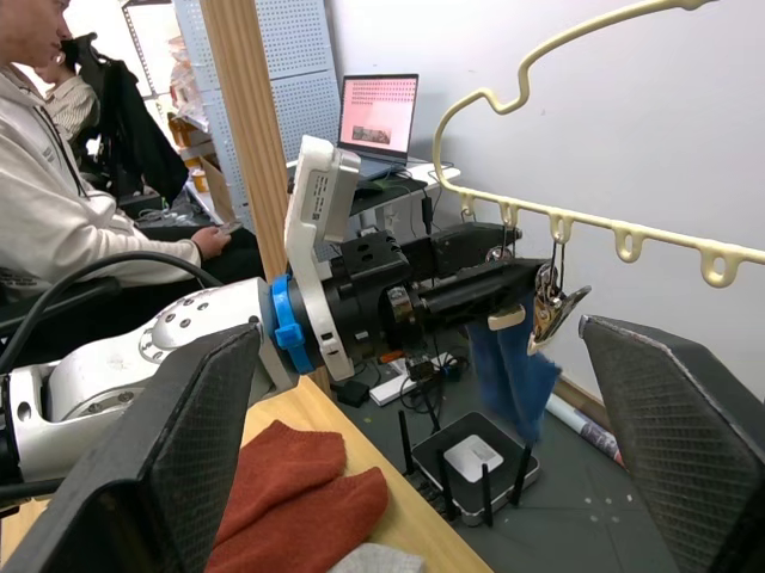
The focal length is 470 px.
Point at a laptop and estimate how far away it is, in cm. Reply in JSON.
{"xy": [375, 112], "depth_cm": 132.4}
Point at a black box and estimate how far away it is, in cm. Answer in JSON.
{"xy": [472, 460], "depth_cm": 107.1}
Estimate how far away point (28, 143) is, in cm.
82.4
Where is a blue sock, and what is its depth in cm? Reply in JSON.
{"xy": [518, 365], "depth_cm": 26.6}
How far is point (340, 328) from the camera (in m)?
0.210
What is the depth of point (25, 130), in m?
0.834
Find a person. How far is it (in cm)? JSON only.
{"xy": [48, 179], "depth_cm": 84.3}
